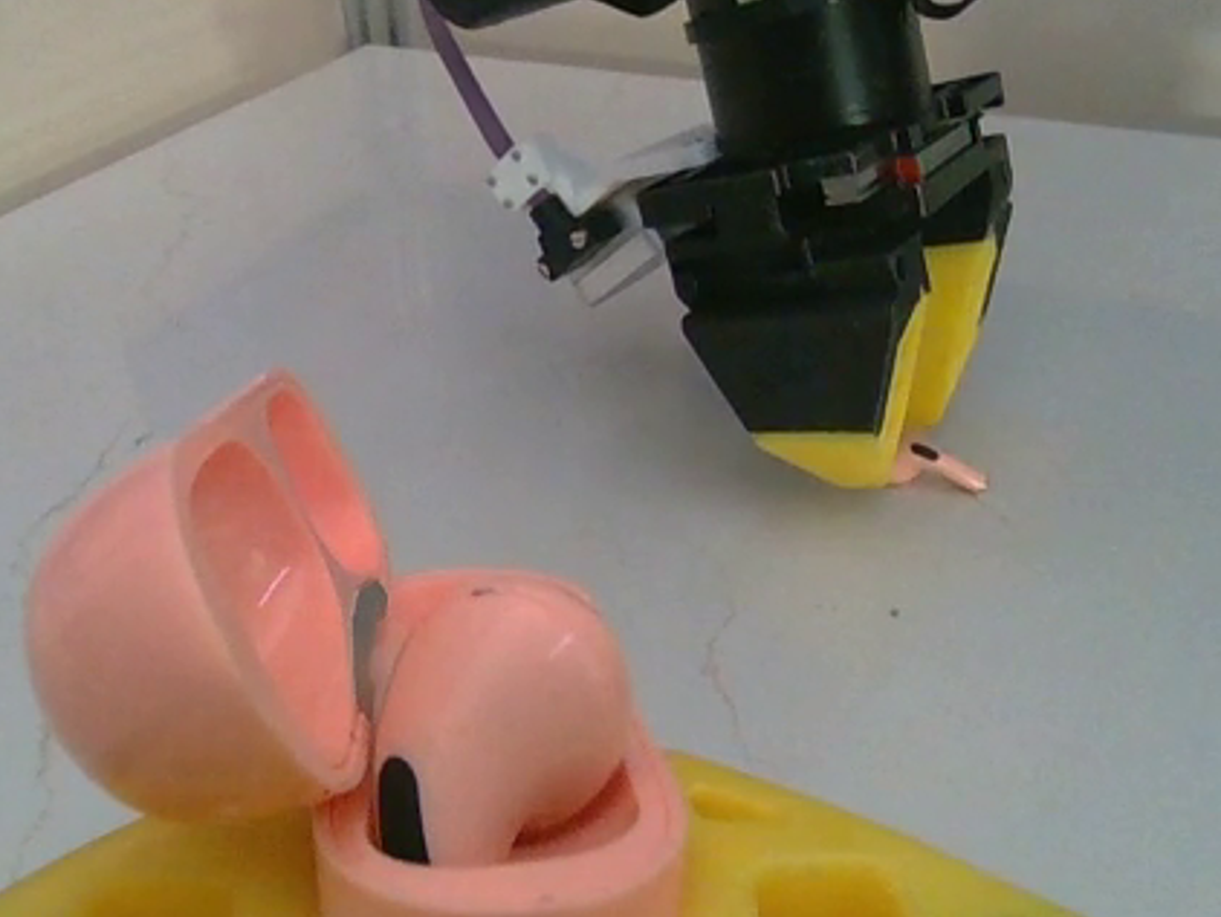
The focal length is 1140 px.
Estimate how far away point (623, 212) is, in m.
0.345
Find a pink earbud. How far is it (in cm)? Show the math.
Position in the image: (501, 692)
Endpoints: (377, 720), (632, 720)
Apparent size = 632 − 377 = 255 px
True size ≈ 1.5 cm
Depth = focal length × true size / apparent size = 1140 × 1.5 / 255 = 6.7 cm
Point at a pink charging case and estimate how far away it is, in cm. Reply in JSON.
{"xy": [195, 597], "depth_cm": 5.5}
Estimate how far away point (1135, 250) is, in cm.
44.2
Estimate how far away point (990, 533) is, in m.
0.314
